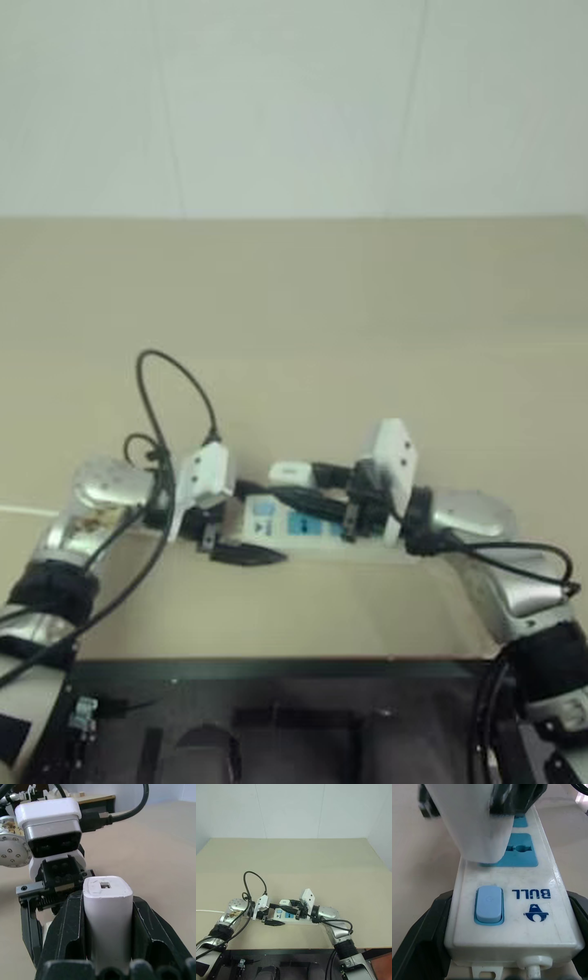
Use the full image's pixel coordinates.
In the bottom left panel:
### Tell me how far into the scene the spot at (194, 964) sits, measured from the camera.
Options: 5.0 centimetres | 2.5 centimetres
5.0 centimetres

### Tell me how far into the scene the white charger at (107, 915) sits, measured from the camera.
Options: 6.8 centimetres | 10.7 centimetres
6.8 centimetres

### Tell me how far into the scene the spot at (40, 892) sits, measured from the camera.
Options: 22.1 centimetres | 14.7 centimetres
14.7 centimetres

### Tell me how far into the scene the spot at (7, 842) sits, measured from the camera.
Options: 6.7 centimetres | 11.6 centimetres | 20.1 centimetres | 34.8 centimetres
20.1 centimetres

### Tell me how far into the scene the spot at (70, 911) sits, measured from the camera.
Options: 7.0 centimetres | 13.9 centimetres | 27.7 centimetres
7.0 centimetres

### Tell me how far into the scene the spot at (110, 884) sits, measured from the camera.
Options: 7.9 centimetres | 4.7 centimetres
7.9 centimetres

